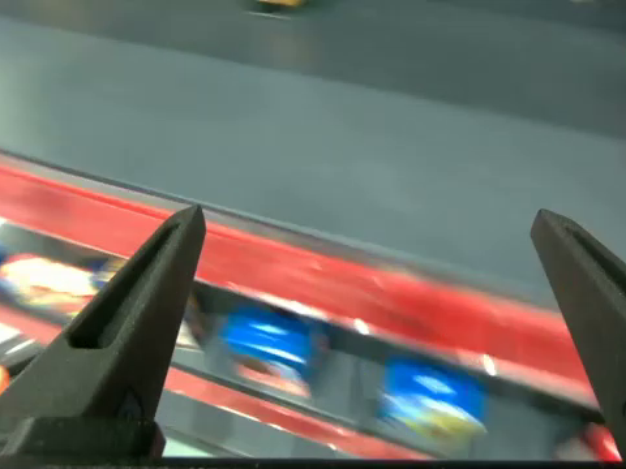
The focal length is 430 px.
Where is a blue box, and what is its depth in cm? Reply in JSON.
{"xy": [434, 396], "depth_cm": 42.8}
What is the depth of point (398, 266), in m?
0.219
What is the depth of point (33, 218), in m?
0.272
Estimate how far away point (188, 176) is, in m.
0.252
